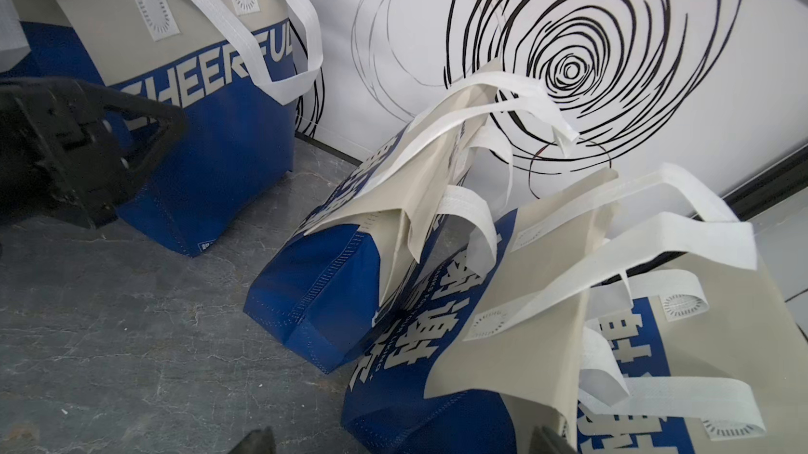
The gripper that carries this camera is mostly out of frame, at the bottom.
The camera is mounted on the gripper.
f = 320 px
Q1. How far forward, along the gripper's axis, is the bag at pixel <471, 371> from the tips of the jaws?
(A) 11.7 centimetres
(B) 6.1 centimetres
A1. (B) 6.1 centimetres

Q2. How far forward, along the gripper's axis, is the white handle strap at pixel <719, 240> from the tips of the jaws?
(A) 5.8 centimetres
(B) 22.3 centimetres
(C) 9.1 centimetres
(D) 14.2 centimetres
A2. (C) 9.1 centimetres

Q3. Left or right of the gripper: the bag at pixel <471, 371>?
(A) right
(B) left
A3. (A) right

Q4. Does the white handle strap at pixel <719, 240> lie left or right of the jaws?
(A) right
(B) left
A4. (A) right

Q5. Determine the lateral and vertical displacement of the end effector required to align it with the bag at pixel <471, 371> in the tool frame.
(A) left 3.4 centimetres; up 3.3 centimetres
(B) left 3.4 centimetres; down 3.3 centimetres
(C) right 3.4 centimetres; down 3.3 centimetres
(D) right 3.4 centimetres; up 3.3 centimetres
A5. (C) right 3.4 centimetres; down 3.3 centimetres

